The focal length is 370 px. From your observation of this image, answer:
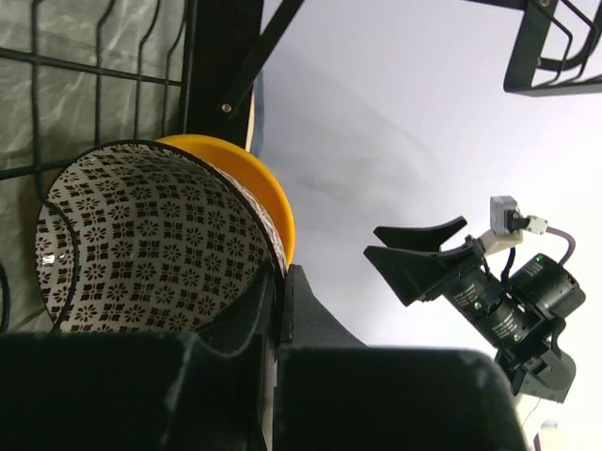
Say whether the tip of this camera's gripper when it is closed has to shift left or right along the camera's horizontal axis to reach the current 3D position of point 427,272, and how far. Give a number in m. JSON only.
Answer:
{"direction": "right", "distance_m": 0.149}

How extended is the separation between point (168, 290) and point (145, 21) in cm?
17.0

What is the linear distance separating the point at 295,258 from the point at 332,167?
7.67 inches

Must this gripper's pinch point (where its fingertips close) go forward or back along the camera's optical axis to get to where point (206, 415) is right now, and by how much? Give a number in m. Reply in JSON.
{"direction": "back", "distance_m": 0.104}

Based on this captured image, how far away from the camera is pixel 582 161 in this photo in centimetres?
63.7

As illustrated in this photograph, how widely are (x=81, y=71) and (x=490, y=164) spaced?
2.125 feet

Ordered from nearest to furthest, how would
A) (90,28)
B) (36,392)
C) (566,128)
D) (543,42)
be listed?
(36,392) → (90,28) → (543,42) → (566,128)

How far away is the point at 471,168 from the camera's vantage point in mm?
653

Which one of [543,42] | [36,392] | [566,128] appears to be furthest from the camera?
[566,128]

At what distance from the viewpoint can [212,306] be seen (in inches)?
7.21

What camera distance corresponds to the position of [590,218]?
67.2cm

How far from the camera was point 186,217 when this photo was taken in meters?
0.18

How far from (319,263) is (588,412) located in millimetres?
731

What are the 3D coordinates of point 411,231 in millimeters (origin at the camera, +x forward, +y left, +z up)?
(508, -154, -5)

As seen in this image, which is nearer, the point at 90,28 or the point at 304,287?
the point at 304,287

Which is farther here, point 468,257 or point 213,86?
point 468,257

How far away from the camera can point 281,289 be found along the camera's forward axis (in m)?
0.12

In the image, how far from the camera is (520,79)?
9.11 inches

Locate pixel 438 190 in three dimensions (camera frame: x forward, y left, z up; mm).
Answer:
(670, -254, 69)

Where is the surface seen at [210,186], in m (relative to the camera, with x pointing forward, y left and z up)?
(0.164, 0.040, 0.018)

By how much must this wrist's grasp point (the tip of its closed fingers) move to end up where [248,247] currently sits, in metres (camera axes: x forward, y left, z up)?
(0.022, 0.018, 0.009)

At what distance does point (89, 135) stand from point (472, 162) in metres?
0.62

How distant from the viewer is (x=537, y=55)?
0.743 ft

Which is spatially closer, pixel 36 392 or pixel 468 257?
pixel 36 392

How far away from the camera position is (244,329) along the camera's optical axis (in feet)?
0.27

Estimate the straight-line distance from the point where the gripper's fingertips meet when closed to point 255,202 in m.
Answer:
0.03

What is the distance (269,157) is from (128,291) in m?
0.51
